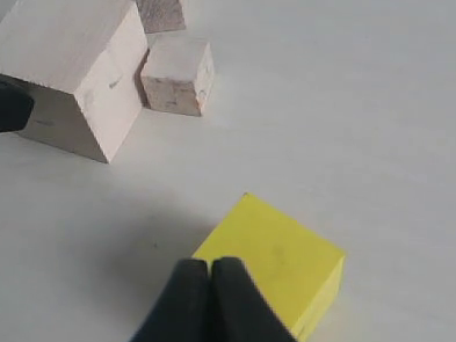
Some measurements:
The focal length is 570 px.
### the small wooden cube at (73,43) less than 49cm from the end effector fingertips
Yes

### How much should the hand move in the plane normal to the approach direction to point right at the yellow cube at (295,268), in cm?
Right 4cm; down 8cm

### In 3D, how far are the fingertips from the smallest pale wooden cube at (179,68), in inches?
Around 11in

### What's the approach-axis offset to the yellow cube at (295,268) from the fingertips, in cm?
Around 14cm

